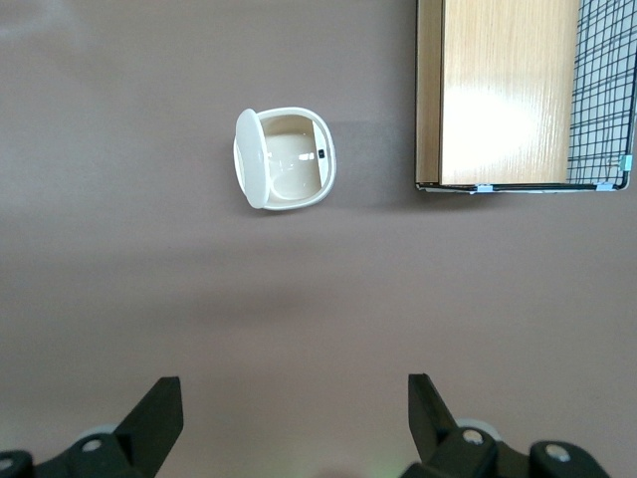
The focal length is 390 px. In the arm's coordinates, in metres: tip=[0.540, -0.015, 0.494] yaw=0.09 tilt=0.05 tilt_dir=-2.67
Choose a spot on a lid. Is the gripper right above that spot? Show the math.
Lid: at (250, 160)
Going straight down, the gripper lands at: (331, 228)
Offset right in the image ≈ -0.095 m
Offset up in the image ≈ 0.105 m
Image right, in the arm's axes = (cos(yaw), sin(yaw)) = (cos(0.09), sin(0.09)) = (0.996, 0.090)
Image up, in the arm's axes = (-sin(yaw), cos(yaw)) = (-0.090, 0.996)
Move = offset right × image right + offset up × image up = -0.095 × (0.996, 0.090) + 0.105 × (-0.090, 0.996) = (-0.104, 0.096) m
Target = tip + move = (0.540, -0.015) + (-0.104, 0.096) = (0.436, 0.081) m
Distance to move = √((-0.104)² + 0.096²) = 0.142 m
Lined up (within 0.02 m)? 0.142 ≥ 0.02, so no
